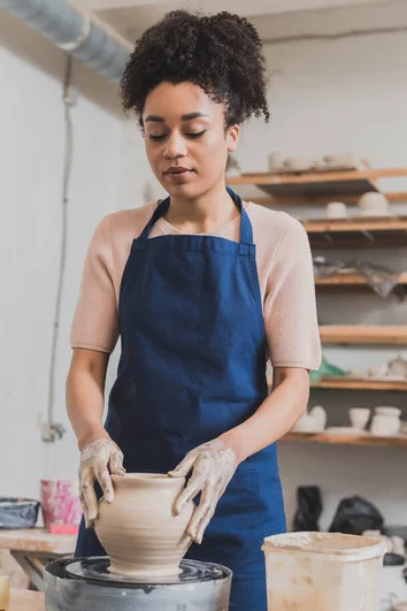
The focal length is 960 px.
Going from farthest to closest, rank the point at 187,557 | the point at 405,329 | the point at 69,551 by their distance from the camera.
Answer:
the point at 405,329 → the point at 69,551 → the point at 187,557

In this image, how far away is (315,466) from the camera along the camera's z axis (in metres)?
4.94

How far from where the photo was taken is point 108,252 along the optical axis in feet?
6.28

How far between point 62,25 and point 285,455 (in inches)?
94.5

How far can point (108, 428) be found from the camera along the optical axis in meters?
1.89

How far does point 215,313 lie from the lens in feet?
6.01

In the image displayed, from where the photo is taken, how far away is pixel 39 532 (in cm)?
304

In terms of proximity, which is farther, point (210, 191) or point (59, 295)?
point (59, 295)

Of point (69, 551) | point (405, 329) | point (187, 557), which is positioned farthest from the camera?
point (405, 329)

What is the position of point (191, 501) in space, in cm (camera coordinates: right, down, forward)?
(-2, 30, 144)

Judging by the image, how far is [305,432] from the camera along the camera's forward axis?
4.50 metres

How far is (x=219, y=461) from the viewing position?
5.01 feet

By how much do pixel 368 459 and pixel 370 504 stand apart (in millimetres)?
231

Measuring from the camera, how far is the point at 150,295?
1.86 meters

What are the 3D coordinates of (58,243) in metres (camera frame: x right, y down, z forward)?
(-0.72, -0.31, 4.74)

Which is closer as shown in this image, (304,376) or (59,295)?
(304,376)

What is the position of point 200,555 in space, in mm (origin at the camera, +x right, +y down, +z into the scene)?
(-5, 448, 1710)

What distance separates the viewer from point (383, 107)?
4.93 metres

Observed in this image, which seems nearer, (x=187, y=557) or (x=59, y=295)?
(x=187, y=557)

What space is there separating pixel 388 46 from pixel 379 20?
141mm

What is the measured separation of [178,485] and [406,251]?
11.8ft

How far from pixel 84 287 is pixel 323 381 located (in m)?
2.74

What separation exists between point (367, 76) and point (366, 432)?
185 cm
